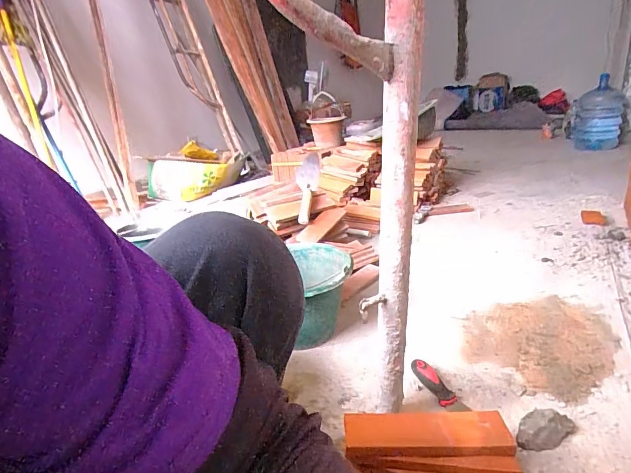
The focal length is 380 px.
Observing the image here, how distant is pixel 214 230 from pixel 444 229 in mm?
1266

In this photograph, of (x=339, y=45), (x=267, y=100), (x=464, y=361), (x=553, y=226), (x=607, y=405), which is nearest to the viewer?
(x=339, y=45)

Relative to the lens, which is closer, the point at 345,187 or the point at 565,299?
the point at 565,299

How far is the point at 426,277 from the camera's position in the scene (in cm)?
106.0

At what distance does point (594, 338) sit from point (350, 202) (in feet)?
3.430

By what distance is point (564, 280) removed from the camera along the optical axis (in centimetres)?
102.5

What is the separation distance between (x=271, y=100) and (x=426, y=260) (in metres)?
1.803

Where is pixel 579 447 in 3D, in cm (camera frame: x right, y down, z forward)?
(39.3, 31.4, 57.1)

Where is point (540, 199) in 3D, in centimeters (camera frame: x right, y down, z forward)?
(97.1, -16.0, 165.9)

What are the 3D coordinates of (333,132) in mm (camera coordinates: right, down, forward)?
(100, -583, 2158)

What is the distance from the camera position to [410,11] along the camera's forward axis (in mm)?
395

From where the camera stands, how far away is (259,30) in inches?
89.04

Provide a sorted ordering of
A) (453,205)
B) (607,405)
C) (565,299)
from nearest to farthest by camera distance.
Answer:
(607,405) → (565,299) → (453,205)

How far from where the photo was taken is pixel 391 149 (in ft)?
1.520

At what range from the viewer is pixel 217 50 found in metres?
2.309

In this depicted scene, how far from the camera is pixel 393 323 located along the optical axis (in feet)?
1.844

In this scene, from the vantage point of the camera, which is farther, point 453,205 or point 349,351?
point 453,205

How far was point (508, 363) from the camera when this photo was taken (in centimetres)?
75.1

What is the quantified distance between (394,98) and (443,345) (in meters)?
0.560

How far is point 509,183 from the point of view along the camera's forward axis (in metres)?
1.823

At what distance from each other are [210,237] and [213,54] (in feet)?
7.833

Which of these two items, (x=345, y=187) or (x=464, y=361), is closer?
(x=464, y=361)

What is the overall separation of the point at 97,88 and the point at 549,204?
2.089 meters
